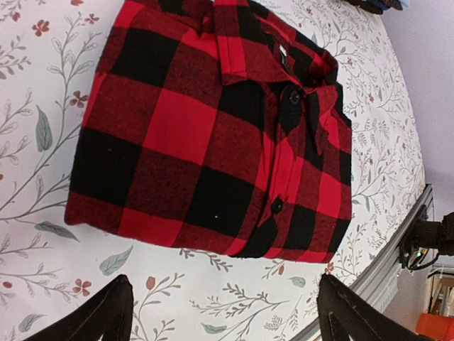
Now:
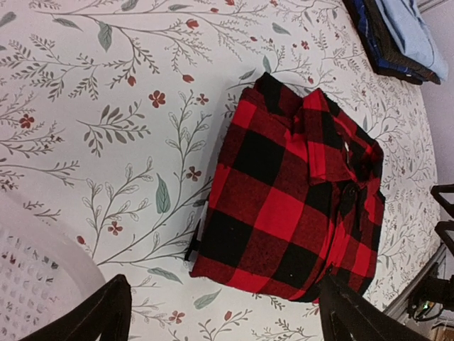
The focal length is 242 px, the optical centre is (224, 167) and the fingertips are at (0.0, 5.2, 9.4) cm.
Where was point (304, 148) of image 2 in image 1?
[211, 43]
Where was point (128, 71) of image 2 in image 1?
[13, 9]
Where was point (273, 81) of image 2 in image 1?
out of view
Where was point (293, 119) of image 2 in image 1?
[201, 20]
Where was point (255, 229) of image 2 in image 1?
[145, 150]
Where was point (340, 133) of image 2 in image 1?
[271, 33]
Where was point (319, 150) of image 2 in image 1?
[235, 44]
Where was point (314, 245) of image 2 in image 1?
[244, 169]
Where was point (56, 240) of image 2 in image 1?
out of view
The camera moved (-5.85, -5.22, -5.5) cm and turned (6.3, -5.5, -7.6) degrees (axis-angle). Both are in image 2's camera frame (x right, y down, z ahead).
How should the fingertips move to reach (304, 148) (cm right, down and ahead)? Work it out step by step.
Same point in image 1: (211, 43)
Lens distortion: too large to triangulate
Depth ≈ 22.1 cm
Right of the camera ≈ 7.5 cm
Down from the camera ≈ -1.7 cm
From the fingertips = (right, down, depth) − fingertips = (7.5, -1.7, 22.1) − (0.0, 5.2, 9.4) = (7.5, -6.9, 12.7) cm
Between the fingers? no
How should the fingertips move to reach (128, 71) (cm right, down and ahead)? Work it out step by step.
Same point in image 1: (13, 9)
Lens distortion: too large to triangulate
Depth ≈ 20.8 cm
Right of the camera ≈ -9.3 cm
Down from the camera ≈ -9.2 cm
From the fingertips = (right, down, depth) − fingertips = (-9.3, -9.2, 20.8) − (0.0, 5.2, 9.4) = (-9.3, -14.4, 11.4) cm
Between the fingers? no
